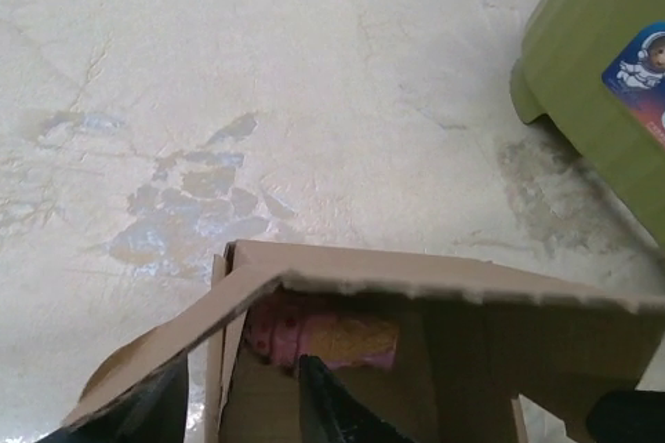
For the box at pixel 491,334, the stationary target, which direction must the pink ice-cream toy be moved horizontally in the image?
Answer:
right
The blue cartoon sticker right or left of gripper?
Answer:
right
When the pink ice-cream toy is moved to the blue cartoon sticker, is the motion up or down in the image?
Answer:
up
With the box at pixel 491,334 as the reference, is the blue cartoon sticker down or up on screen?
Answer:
up
